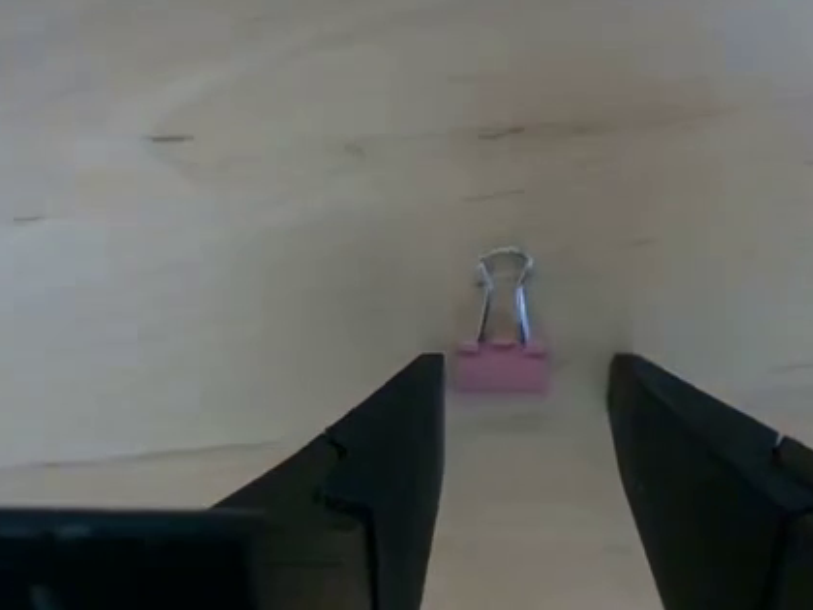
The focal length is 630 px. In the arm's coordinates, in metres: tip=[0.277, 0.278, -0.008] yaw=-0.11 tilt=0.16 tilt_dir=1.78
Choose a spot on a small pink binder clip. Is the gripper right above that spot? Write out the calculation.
Small pink binder clip: at (502, 361)
Going straight down, the gripper lands at: (510, 380)
Error right in the image ≈ -0.001 m
Error up in the image ≈ 0.004 m
Image right, in the arm's axes = (cos(yaw), sin(yaw)) = (cos(-0.11), sin(-0.11)) = (0.994, -0.110)
Image up, in the arm's axes = (-sin(yaw), cos(yaw)) = (0.110, 0.994)
Move = error right * image right + error up * image up = -0.001 * (0.994, -0.110) + 0.004 * (0.110, 0.994) = (-0.001, 0.004) m
Target = tip + move = (0.277, 0.278) + (-0.001, 0.004) = (0.276, 0.282) m
Length of the move = sqrt((-0.001)^2 + 0.004^2) = 0.004 m
Lined up (within 0.02 m)? 0.004 < 0.02, so yes
